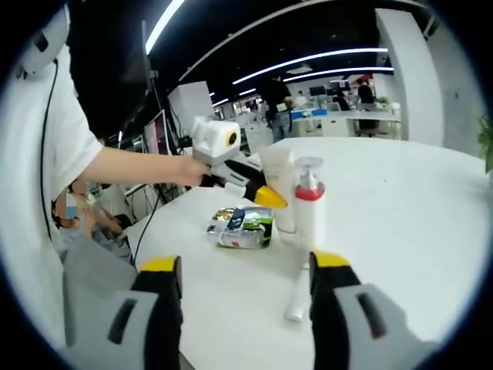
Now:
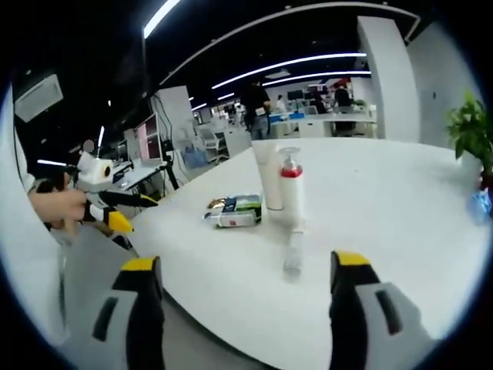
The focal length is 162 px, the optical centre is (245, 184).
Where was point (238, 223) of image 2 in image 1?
[241, 245]
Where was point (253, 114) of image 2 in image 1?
[274, 110]
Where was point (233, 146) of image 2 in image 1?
[254, 143]
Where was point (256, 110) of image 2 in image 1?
[278, 106]
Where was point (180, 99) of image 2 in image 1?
[200, 95]
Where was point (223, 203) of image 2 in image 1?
[230, 214]
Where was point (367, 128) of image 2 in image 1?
[390, 127]
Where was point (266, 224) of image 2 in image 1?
[274, 248]
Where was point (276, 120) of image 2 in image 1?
[298, 117]
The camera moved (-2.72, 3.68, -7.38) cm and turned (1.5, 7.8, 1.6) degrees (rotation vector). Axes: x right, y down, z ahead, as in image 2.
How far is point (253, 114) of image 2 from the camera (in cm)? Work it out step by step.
Match in image 1: (274, 110)
Lens distortion: too large to triangulate
Depth by eye ≈ 231.0 cm
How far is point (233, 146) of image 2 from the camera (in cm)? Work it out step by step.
Match in image 1: (254, 143)
Lens distortion: small
Corrected for the turn = (254, 143) rotated by (-1.5, -7.8, -1.6) degrees = (231, 147)
Disparity in x = 231 - 233 = -2 px, too small to triangulate
Depth by eye ≈ 315.8 cm
